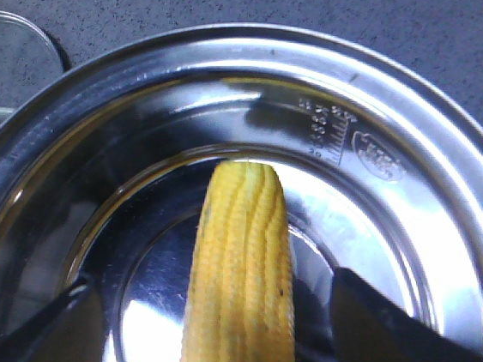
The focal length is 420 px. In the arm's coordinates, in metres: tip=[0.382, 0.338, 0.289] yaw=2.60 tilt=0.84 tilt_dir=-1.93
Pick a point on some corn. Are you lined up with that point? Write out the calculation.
Corn: at (239, 290)
Where the gripper would land if lowered straight down: (242, 328)
Offset right in the picture ≈ -0.001 m
Offset up in the picture ≈ 0.015 m
Picture right, in the arm's axes = (cos(yaw), sin(yaw)) = (cos(2.60), sin(2.60)) = (-0.857, 0.516)
Picture up, in the arm's axes = (-sin(yaw), cos(yaw)) = (-0.516, -0.857)
Move = offset right × picture right + offset up × picture up = -0.001 × (-0.857, 0.516) + 0.015 × (-0.516, -0.857) = (-0.007, -0.013) m
Target = tip + move = (0.382, 0.338) + (-0.007, -0.013) = (0.375, 0.325) m
Distance to move = √((-0.007)² + (-0.013)²) = 0.015 m
Lined up (within 0.02 m)? 0.015 < 0.02, so yes
